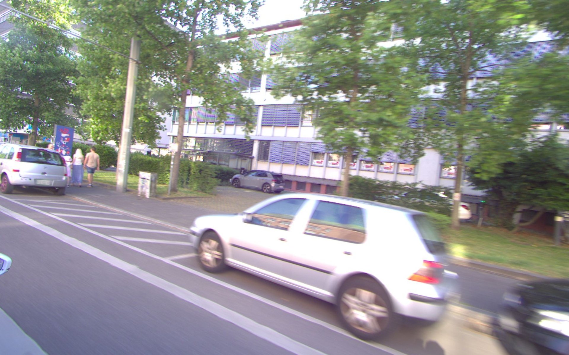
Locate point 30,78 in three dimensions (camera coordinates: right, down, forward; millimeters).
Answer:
(-19944, -8084, 22845)

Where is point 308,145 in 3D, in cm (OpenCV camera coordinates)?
(201, -342, 2574)

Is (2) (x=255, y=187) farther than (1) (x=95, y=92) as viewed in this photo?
Yes

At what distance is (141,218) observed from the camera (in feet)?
27.9

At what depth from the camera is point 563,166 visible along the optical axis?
10512 mm

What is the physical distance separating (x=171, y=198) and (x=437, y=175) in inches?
689

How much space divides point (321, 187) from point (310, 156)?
2758 mm

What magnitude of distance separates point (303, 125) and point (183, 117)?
14.2 m

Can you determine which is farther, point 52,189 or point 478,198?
point 478,198

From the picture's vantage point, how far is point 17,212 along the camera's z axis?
7.16m

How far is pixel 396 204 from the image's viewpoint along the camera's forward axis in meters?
15.4

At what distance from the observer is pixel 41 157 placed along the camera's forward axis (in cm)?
993

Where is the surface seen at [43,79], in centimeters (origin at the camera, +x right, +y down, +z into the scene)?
(-1931, -818, 2333)

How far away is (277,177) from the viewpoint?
21266mm

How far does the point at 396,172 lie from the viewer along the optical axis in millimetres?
21953

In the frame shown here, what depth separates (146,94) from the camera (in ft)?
42.9

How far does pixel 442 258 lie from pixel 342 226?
4.40 ft

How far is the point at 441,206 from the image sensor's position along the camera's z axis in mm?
14210

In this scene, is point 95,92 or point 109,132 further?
point 109,132

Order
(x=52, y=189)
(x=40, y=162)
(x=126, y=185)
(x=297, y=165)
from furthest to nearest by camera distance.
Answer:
1. (x=297, y=165)
2. (x=126, y=185)
3. (x=52, y=189)
4. (x=40, y=162)

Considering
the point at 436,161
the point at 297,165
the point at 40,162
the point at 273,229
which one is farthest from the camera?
the point at 297,165

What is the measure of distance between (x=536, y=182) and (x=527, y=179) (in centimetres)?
39

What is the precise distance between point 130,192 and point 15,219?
704cm
